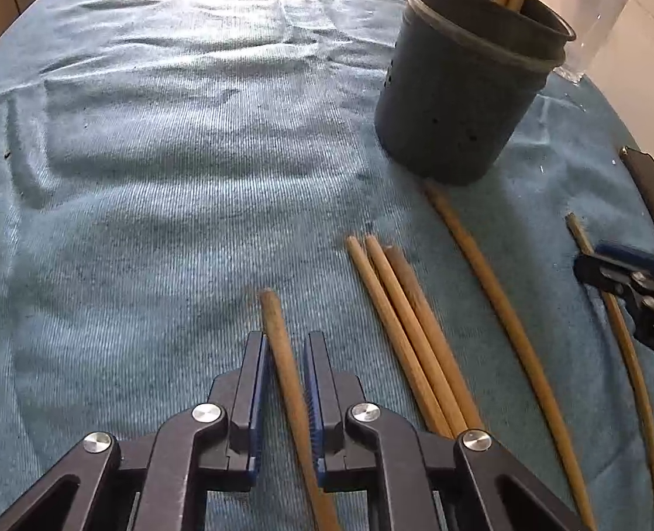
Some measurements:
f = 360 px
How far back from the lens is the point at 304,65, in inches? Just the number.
8.3

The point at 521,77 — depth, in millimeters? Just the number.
120

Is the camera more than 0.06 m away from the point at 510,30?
yes

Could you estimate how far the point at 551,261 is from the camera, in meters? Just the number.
0.181

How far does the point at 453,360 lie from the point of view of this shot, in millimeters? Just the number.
139

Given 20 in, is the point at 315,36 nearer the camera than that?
yes

